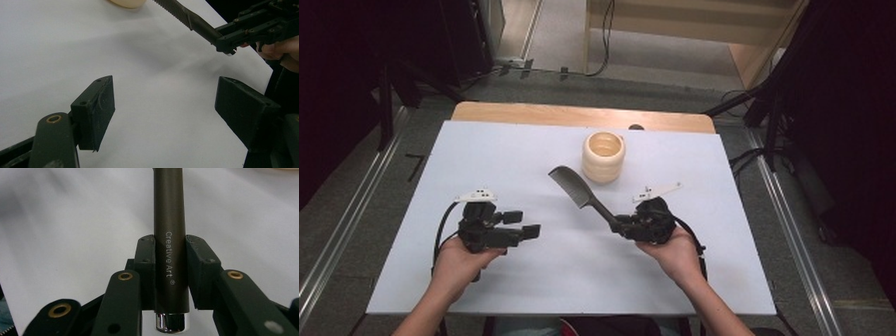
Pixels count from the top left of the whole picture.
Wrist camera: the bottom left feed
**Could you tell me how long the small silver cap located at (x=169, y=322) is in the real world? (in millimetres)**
14 millimetres

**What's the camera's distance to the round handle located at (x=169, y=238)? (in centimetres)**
8.3 centimetres

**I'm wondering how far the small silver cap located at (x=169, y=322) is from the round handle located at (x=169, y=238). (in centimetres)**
4.0 centimetres

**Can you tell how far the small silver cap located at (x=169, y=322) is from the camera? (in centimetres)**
7.9 centimetres

